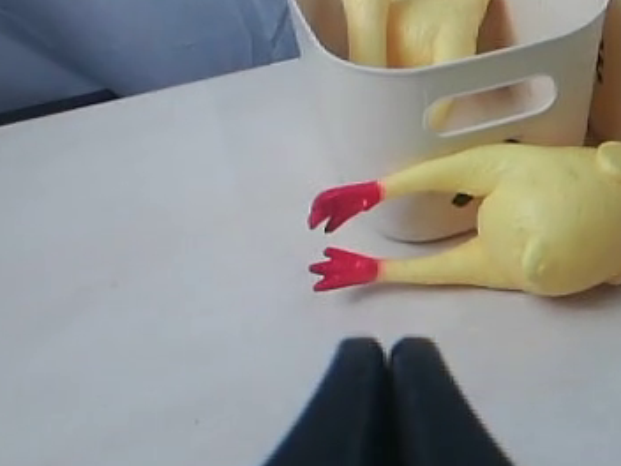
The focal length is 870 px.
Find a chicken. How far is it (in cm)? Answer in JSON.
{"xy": [572, 219], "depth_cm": 46.5}
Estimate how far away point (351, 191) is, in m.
0.491
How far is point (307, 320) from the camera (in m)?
0.523
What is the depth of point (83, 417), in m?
0.486
